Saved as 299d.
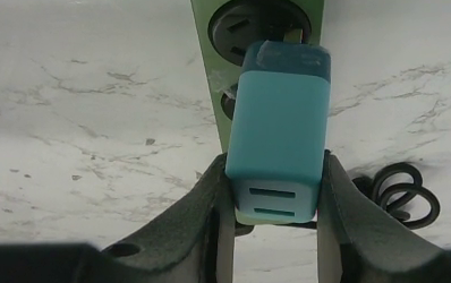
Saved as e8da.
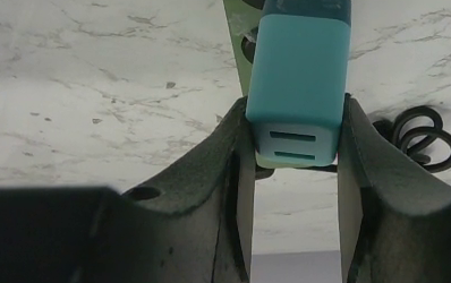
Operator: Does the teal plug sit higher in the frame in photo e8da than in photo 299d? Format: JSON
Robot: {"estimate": "yes"}
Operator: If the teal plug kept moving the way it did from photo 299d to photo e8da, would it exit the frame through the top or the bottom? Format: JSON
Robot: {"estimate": "the top"}
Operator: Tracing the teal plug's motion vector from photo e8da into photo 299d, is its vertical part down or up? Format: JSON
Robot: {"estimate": "down"}
